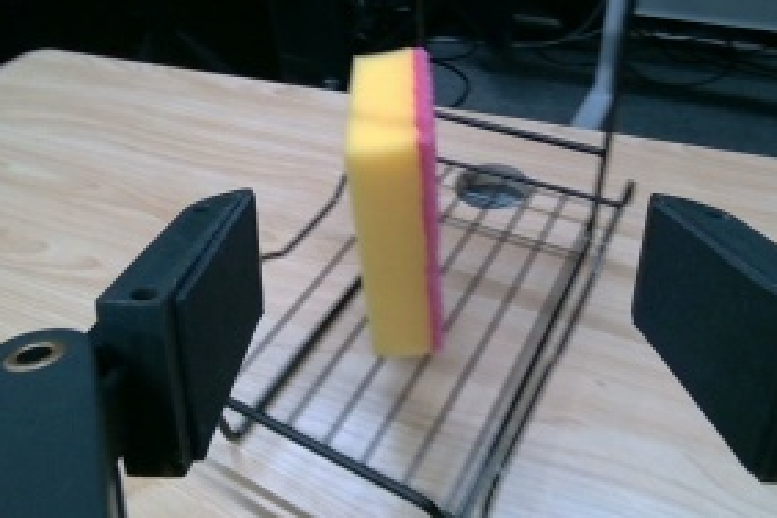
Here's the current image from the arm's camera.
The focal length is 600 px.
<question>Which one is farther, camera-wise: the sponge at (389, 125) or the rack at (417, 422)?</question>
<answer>the rack</answer>
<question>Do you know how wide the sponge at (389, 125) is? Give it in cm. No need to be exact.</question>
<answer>3cm</answer>
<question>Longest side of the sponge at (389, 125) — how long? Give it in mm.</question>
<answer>124mm</answer>
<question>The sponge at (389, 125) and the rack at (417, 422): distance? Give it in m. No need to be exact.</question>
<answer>0.15m</answer>
